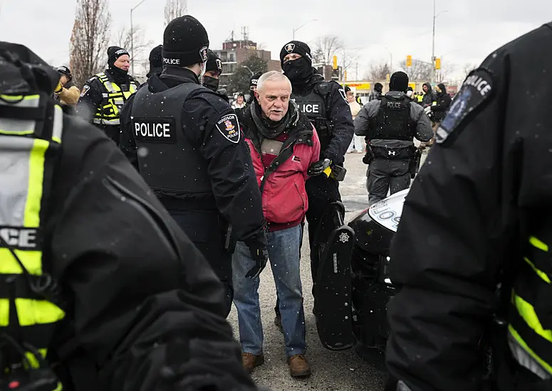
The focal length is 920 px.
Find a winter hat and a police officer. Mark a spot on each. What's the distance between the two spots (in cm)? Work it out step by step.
Winter hat: pixel (184, 42), depth ~ 452.7 cm
Police officer: pixel (197, 154), depth ~ 443.3 cm
Offset in the image plane ~ 56.2 cm
Depth offset = 452.7 - 443.3 = 9.4 cm
Total distance = sqrt(offset in the image plane**2 + depth offset**2) = sqrt(56.2**2 + 9.4**2) = 57.0 cm
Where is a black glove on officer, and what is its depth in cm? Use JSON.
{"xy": [257, 254], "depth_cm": 463.2}
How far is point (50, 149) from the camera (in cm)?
264.9
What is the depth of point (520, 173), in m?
2.724
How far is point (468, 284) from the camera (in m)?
2.768
